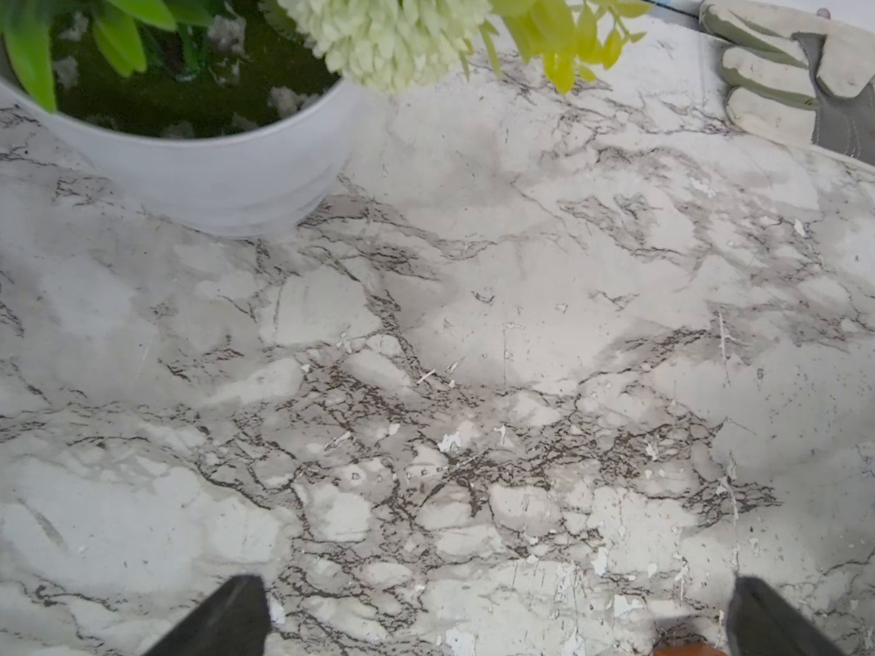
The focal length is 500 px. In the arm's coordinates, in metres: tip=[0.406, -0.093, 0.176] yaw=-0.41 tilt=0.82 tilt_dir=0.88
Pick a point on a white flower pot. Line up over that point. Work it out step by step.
White flower pot: at (202, 171)
Spot straight below the gripper: (393, 530)
Error right in the image ≈ -0.079 m
Error up in the image ≈ 0.110 m
Image right, in the arm's axes = (cos(yaw), sin(yaw)) = (cos(-0.41), sin(-0.41)) = (0.917, -0.399)
Image up, in the arm's axes = (-sin(yaw), cos(yaw)) = (0.399, 0.917)
Move = error right × image right + error up × image up = -0.079 × (0.917, -0.399) + 0.110 × (0.399, 0.917) = (-0.029, 0.132) m
New position = tip + move = (0.406, -0.093) + (-0.029, 0.132) = (0.377, 0.039) m
Distance to move = √((-0.029)² + 0.132²) = 0.135 m
Lined up before moving (within 0.02 m)? 0.135 ≥ 0.02, so no
